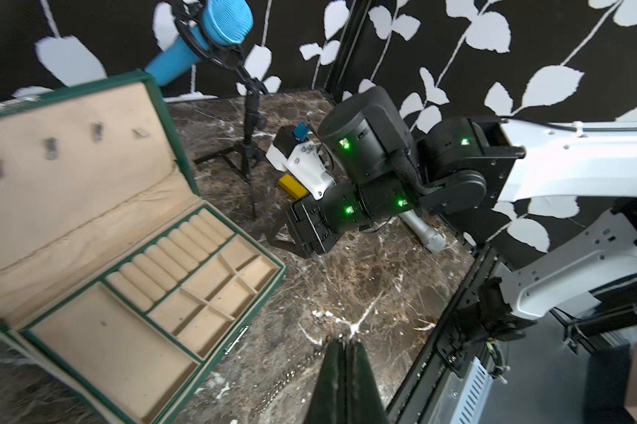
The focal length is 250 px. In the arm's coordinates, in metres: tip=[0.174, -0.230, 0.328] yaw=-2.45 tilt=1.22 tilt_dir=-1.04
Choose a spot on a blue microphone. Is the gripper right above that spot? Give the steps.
Blue microphone: at (224, 18)
Spot straight below the gripper: (248, 414)
Gap right in the picture ≈ -0.146 m
Gap up in the picture ≈ 0.344 m
Picture right, in the arm's axes = (cos(yaw), sin(yaw)) = (cos(-2.45), sin(-2.45)) = (-0.770, -0.638)
Picture up, in the arm's axes = (-sin(yaw), cos(yaw)) = (0.638, -0.770)
Move = gap right × picture right + gap up × picture up = -0.146 × (-0.770, -0.638) + 0.344 × (0.638, -0.770) = (0.332, -0.172) m
Goal = tip + move = (0.174, -0.230) + (0.332, -0.172) = (0.506, -0.402) m
Length of the move = √(0.332² + (-0.172)²) = 0.374 m
Lined up (within 0.02 m)? 0.374 ≥ 0.02, so no
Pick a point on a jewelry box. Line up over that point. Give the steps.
Jewelry box: at (239, 336)
Spot straight below the gripper: (248, 414)
Gap right in the picture ≈ -0.034 m
Gap up in the picture ≈ 0.076 m
Picture right, in the arm's axes = (cos(yaw), sin(yaw)) = (cos(-2.45), sin(-2.45)) = (-0.770, -0.638)
Picture up, in the arm's axes = (-sin(yaw), cos(yaw)) = (0.638, -0.770)
Move = gap right × picture right + gap up × picture up = -0.034 × (-0.770, -0.638) + 0.076 × (0.638, -0.770) = (0.075, -0.037) m
Goal = tip + move = (0.174, -0.230) + (0.075, -0.037) = (0.249, -0.267) m
Length of the move = √(0.075² + (-0.037)²) = 0.084 m
Lined up before the move (within 0.02 m)? 0.084 ≥ 0.02, so no
